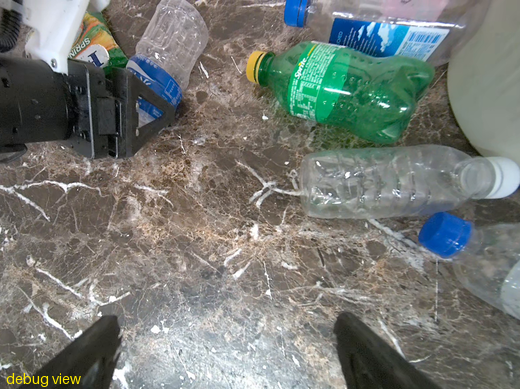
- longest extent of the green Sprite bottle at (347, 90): 15.7 centimetres
